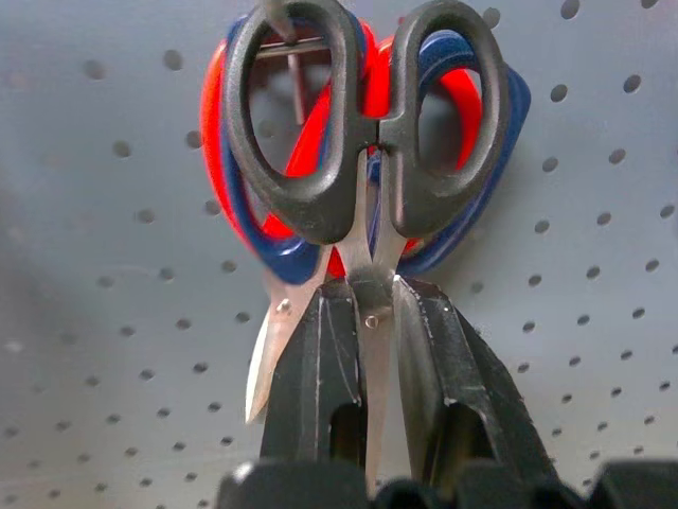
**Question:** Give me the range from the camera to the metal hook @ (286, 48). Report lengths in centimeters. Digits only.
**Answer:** 10.3

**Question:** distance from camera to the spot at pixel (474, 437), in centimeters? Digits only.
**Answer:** 6.3

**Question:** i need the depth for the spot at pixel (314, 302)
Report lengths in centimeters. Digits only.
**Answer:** 8.5

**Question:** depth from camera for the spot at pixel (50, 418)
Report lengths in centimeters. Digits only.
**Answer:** 19.2

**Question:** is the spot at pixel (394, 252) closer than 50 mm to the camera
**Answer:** No.

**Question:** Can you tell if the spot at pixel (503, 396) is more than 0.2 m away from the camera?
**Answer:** No.

